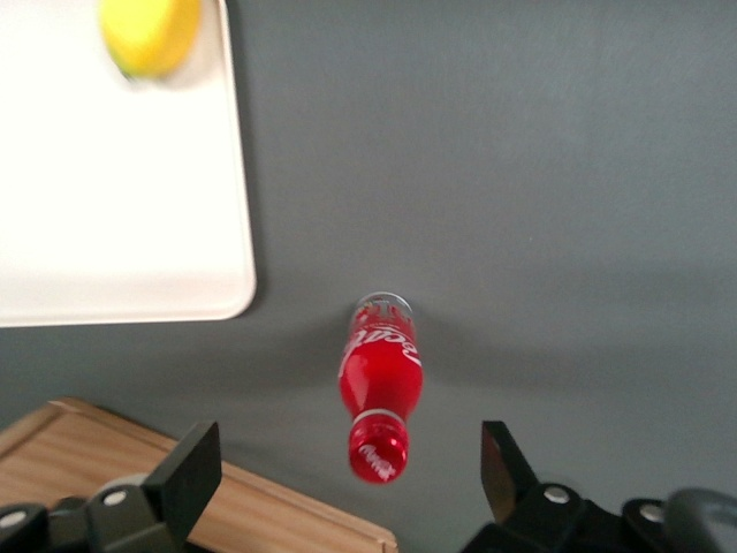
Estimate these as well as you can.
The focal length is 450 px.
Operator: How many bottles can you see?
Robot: Just one
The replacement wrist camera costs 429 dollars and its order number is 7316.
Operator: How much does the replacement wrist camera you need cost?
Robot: The replacement wrist camera costs 429 dollars.
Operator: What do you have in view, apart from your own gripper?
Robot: I can see a red Coca-Cola bottle, a white tray with a yellow fruit on it, and a wooden object with a raised edge.
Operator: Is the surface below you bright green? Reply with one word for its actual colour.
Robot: Grey
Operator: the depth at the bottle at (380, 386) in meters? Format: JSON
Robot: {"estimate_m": 0.235}
